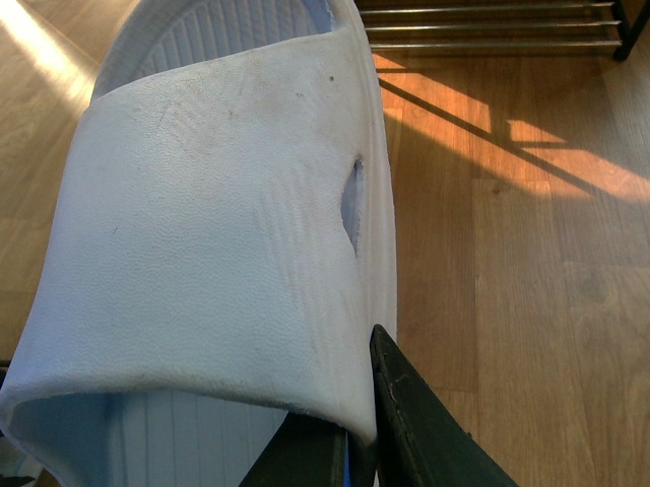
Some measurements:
From where the picture was taken, point <516, 107> is about 681 millimeters away.
The distance between the lens and point <588, 158> is 608 millimeters.
As the crow flies, point <516, 107> to point <290, 408> is 748 millimeters.
The picture puts point <449, 360> at a depth of 493 millimeters.
Point <560, 172> appears at a camera distance of 603 millimeters.
The 3D distance between point <449, 360> and point <560, 172> comes to 340 millimeters.
Of point <564, 421> and point <290, 408>, the one sitting further away is point <564, 421>.
The distance from the camera to point <124, 306> is 70 millimeters.
